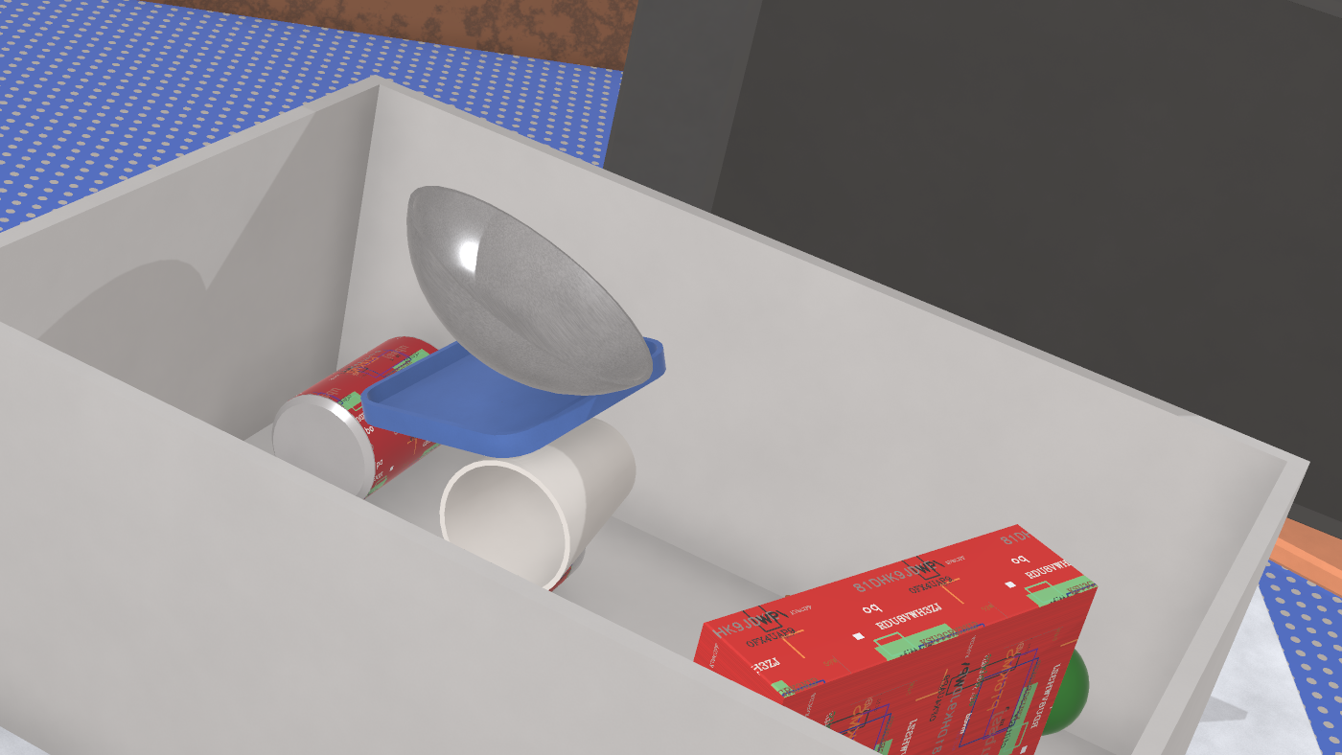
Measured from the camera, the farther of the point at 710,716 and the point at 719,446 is the point at 719,446.
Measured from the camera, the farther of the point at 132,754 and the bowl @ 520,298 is the bowl @ 520,298.
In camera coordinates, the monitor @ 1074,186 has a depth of 49.6in.
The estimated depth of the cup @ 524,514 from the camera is 46.6in.
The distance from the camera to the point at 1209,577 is 45.2in.
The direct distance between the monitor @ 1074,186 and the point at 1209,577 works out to 10.1in.
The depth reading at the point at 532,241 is 47.2in.
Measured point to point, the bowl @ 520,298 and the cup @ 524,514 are 4.8in apart.
